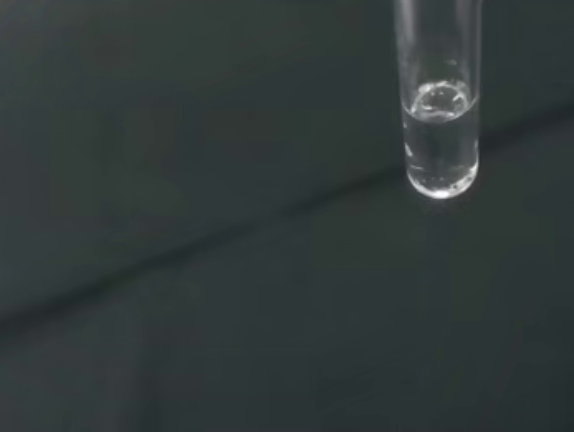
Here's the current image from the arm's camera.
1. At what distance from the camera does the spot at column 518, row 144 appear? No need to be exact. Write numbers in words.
fifty-three centimetres
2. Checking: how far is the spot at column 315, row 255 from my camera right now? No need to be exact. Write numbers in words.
fifty-four centimetres
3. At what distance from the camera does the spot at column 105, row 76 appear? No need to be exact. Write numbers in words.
seventy-two centimetres
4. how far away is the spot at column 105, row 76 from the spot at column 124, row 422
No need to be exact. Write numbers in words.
twenty-eight centimetres
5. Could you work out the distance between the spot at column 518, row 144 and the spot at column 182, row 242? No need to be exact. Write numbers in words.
twenty centimetres
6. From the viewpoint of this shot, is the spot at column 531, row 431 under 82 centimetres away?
yes
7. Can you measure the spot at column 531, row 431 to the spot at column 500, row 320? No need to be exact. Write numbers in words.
six centimetres
